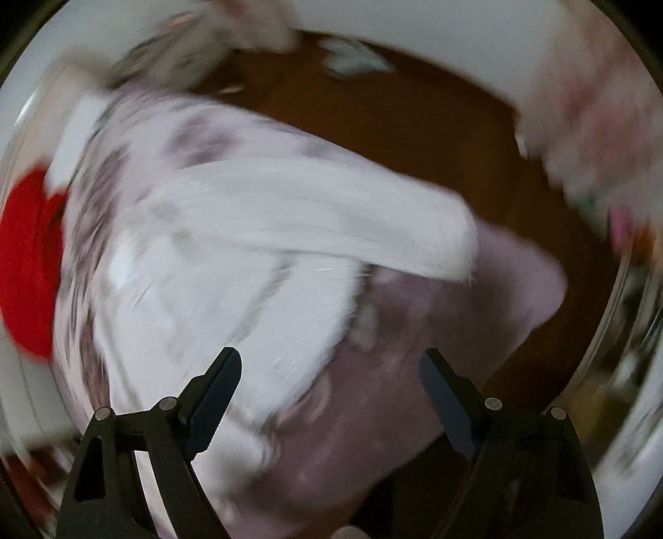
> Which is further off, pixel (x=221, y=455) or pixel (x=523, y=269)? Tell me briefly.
Pixel (x=221, y=455) is deeper.
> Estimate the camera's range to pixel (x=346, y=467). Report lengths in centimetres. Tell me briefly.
It's 28.8 cm away.
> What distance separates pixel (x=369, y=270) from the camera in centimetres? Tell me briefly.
The camera is 31.2 cm from pixel (x=369, y=270).
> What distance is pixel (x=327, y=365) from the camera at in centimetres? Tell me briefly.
Pixel (x=327, y=365) sits about 29.8 cm away.
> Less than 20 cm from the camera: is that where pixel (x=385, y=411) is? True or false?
false
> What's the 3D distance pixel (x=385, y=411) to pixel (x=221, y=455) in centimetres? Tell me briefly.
Straight line: 27.6 cm.
